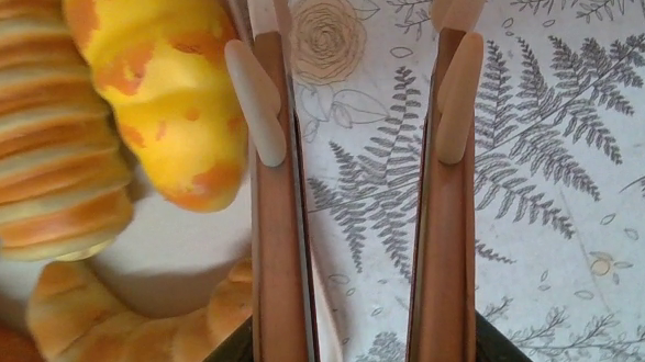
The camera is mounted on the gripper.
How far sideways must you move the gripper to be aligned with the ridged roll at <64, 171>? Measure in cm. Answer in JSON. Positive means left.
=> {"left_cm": 11}
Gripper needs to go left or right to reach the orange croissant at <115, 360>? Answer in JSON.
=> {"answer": "left"}
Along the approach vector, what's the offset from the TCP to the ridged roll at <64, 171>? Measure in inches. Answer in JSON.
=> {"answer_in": 3}
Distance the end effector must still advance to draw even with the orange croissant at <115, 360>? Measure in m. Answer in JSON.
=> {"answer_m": 0.05}
